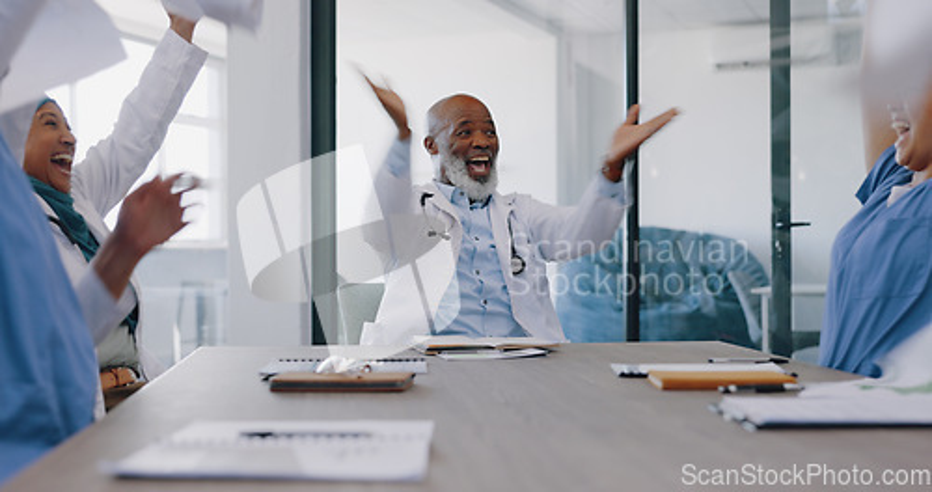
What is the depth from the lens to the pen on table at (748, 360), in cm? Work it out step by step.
Edge pixels: (708, 359), (789, 360)
Physical size across the line of sight ≈ 17.5 cm
Apparent size = √((789 − 708)² + (360 − 359)²) = 81 px
Focal length ≈ 880 px
Depth = focal length × physical size ÷ apparent size = 880 × 17.5 ÷ 81 = 190.1 cm
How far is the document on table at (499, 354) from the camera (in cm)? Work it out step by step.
Edge pixels: (436, 356), (548, 352)
Physical size across the line of sight ≈ 26.0 cm
Apparent size = √((548 − 436)² + (356 − 352)²) = 112 px
Depth = focal length × physical size ÷ apparent size = 880 × 26.0 ÷ 112 = 204.3 cm
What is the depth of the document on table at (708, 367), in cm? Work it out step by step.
Edge pixels: (612, 370), (783, 368)
Physical size across the line of sight ≈ 33.3 cm
Apparent size = √((783 − 612)² + (370 − 368)²) = 171 px
Depth = focal length × physical size ÷ apparent size = 880 × 33.3 ÷ 171 = 171.4 cm
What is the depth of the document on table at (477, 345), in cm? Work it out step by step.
Edge pixels: (412, 344), (559, 344)
Physical size across the line of sight ≈ 36.7 cm
Apparent size = 559 − 412 = 147 px
Depth = focal length × physical size ÷ apparent size = 880 × 36.7 ÷ 147 = 219.7 cm
